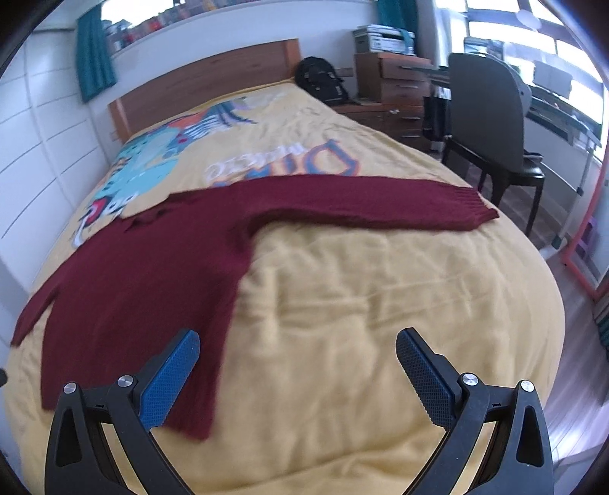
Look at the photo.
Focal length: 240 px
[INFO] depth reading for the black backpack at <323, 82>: 1.453 meters
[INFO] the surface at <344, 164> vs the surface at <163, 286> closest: the surface at <163, 286>
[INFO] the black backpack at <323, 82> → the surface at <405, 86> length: 0.648 meters
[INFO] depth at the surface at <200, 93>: 1.459 meters
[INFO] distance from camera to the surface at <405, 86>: 1.408 meters
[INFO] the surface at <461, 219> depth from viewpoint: 0.325 meters
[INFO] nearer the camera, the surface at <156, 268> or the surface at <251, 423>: the surface at <251, 423>
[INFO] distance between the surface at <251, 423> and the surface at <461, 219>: 0.407 meters
